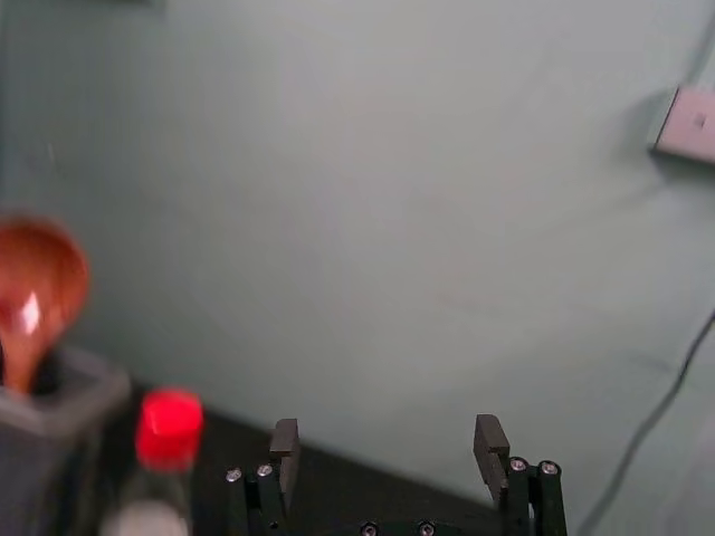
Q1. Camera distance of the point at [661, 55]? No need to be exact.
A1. 63 cm.

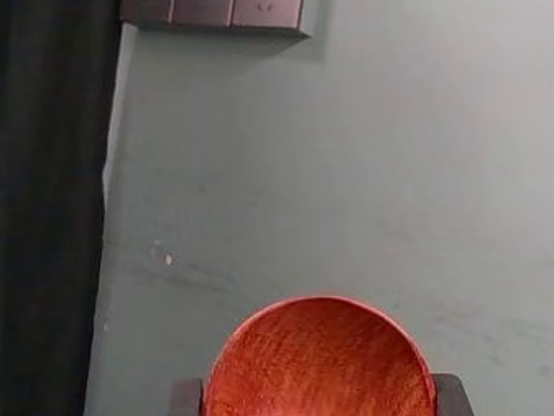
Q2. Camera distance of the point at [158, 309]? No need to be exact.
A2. 83 cm.

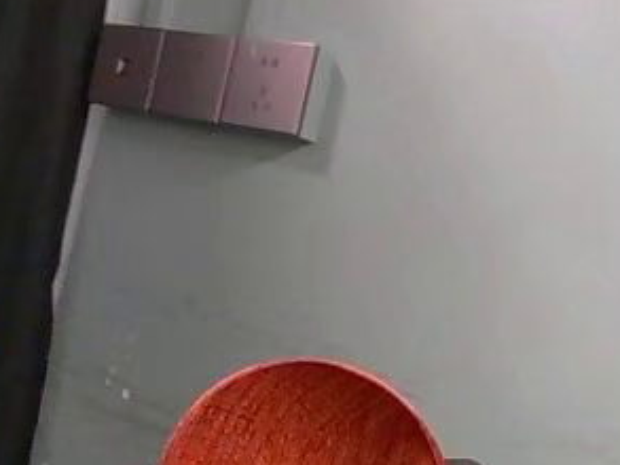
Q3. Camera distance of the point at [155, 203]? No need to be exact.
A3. 86 cm.

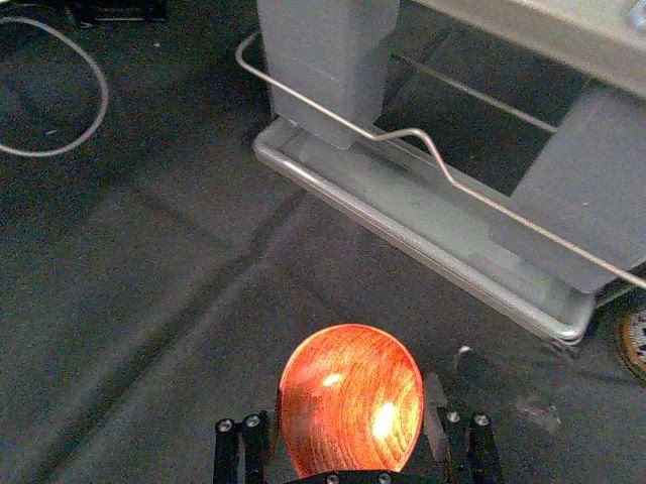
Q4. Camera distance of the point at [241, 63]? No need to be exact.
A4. 22 cm.

